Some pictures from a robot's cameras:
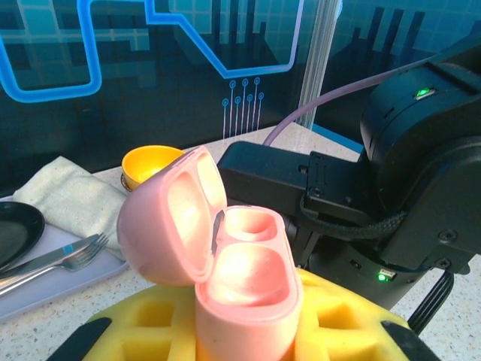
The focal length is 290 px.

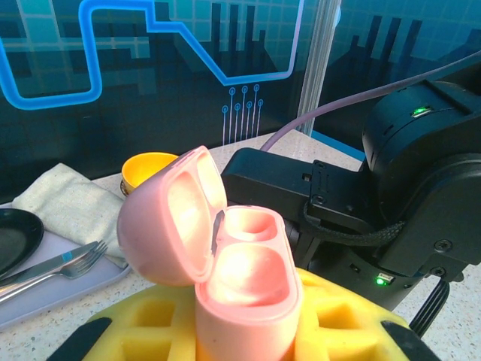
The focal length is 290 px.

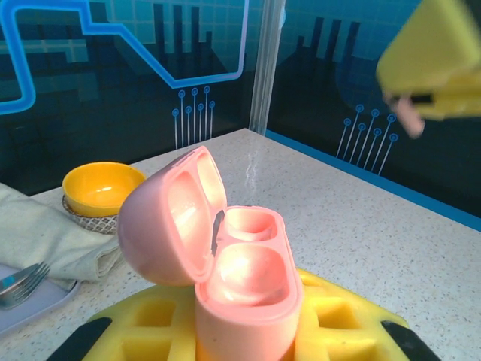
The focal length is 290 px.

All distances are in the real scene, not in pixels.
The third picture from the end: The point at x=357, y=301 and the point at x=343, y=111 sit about 0.776 m from each other.
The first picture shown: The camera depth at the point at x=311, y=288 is 0.070 m.
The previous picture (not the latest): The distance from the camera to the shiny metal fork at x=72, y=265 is 0.358 m.
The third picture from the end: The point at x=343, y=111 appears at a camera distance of 0.773 m.
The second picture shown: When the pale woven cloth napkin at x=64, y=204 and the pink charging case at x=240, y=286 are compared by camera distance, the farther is the pale woven cloth napkin.
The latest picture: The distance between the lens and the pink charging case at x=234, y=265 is 0.069 m.
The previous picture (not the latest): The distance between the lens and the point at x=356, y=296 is 0.070 m.
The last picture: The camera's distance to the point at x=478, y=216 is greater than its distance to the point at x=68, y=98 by 0.095 m.
